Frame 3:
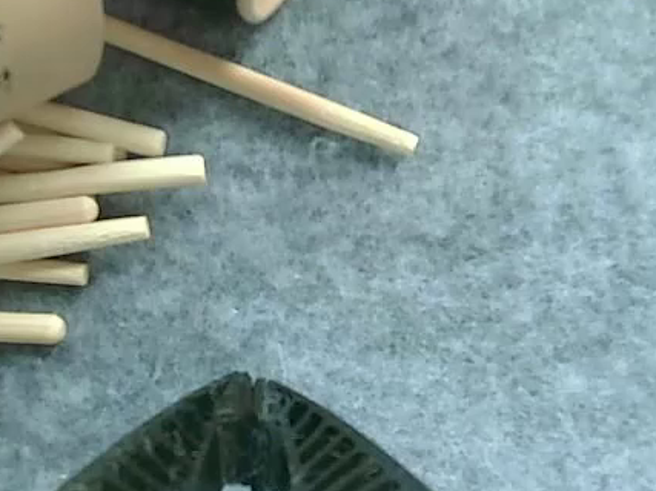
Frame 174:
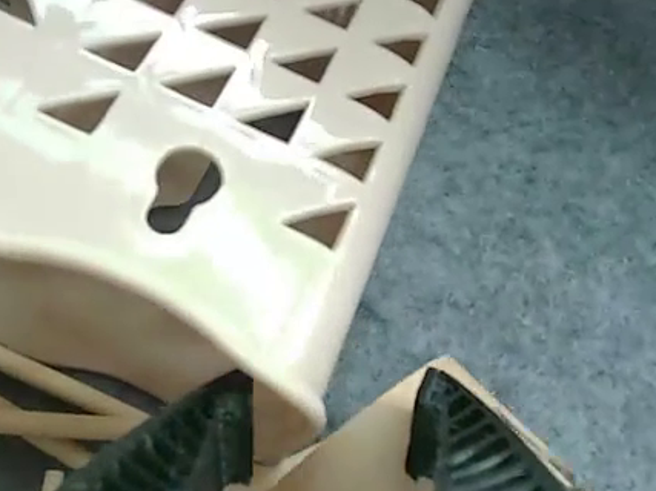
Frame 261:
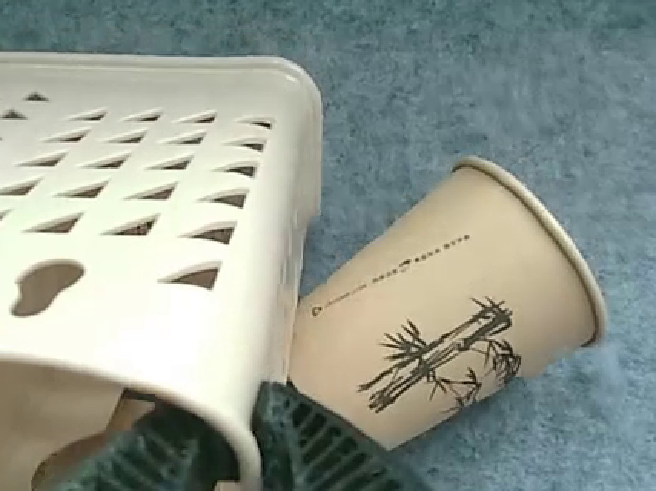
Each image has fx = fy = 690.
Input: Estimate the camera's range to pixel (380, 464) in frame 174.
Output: 141 millimetres.
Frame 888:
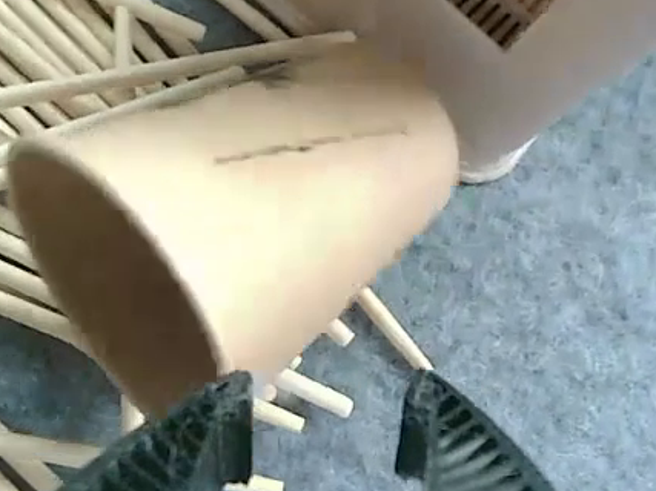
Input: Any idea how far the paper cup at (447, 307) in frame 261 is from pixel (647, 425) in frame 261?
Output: 101 millimetres.
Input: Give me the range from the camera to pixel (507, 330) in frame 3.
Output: 143 millimetres.
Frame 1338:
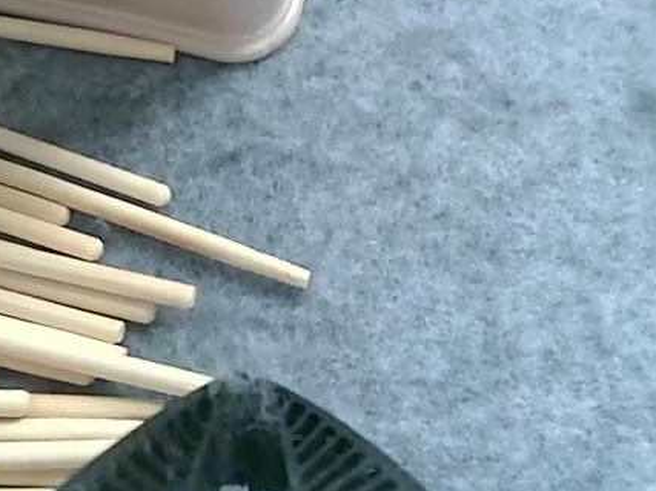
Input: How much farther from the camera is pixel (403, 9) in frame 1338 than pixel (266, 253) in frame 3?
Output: 53 millimetres.
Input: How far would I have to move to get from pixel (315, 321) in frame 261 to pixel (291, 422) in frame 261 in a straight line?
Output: 114 millimetres.
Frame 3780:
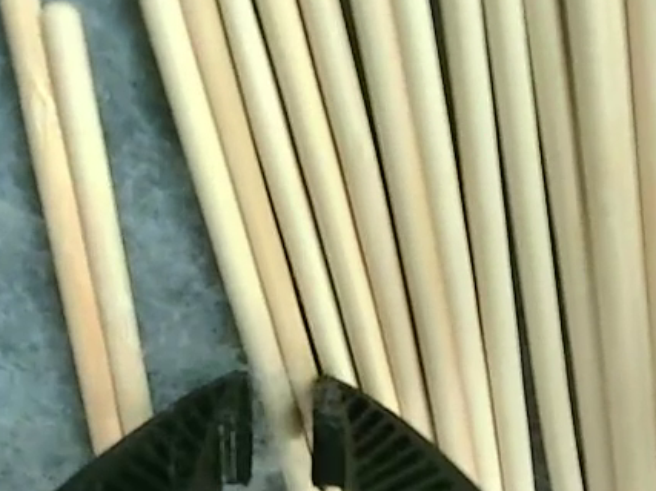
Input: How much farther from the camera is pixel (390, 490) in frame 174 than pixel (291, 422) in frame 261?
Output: 27 millimetres.
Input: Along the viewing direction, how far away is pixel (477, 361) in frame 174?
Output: 201 millimetres.
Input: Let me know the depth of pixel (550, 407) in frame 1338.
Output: 159 millimetres.
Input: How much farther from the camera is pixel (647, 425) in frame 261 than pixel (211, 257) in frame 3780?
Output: 142 millimetres.
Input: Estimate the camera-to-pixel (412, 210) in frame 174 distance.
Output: 218 millimetres.
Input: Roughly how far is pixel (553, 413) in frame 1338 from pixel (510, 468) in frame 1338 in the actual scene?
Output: 16 millimetres.
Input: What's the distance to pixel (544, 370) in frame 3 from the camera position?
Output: 143 millimetres.
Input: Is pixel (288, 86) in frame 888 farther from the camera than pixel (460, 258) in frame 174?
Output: No.
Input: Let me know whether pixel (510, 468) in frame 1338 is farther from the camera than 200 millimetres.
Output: No.
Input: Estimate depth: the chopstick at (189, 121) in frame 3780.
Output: 108 millimetres.
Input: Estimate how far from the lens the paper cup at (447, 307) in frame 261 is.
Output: 217 millimetres.
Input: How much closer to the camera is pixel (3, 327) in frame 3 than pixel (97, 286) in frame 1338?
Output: 27 millimetres.
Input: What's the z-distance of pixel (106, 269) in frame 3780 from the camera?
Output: 113 millimetres.
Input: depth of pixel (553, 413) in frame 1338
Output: 159 millimetres.
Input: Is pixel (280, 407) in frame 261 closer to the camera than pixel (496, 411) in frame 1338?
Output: Yes.
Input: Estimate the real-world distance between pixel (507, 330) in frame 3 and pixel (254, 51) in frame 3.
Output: 80 millimetres.
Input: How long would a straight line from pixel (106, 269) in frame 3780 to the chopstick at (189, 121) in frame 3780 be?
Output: 28 millimetres.
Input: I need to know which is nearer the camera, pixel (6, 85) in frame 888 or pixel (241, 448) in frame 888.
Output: Pixel (241, 448) in frame 888.
